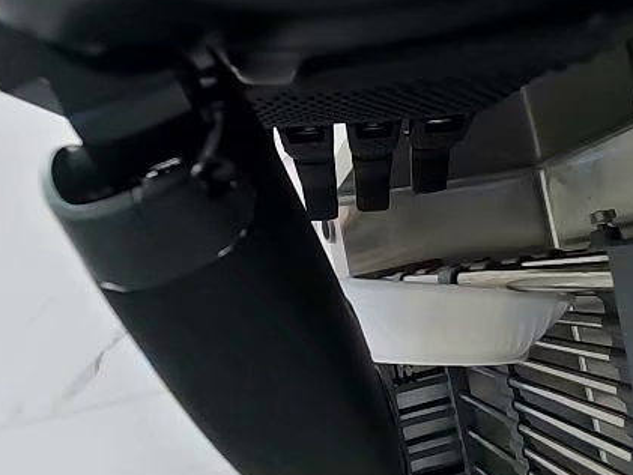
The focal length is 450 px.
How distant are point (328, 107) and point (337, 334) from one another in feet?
0.137

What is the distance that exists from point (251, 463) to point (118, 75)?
0.059 meters

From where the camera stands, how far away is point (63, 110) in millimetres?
53

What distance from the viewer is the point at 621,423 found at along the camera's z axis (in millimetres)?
209

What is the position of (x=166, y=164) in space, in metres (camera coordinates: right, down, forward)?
(-0.019, -0.009, 0.057)

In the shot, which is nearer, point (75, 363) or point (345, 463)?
point (345, 463)

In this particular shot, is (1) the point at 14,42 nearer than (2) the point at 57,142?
Yes

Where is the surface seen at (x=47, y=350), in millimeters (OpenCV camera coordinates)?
(-296, 126, 498)

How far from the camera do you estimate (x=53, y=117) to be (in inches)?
20.74

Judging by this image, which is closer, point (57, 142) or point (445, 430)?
point (445, 430)

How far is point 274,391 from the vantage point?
0.065m

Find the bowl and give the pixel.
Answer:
(447, 319)

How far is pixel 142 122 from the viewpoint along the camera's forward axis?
55 millimetres

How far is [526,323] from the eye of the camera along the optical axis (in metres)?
0.164

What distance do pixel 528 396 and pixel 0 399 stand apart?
51.6 cm

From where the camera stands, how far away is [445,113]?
0.286 feet

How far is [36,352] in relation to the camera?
49.5 cm
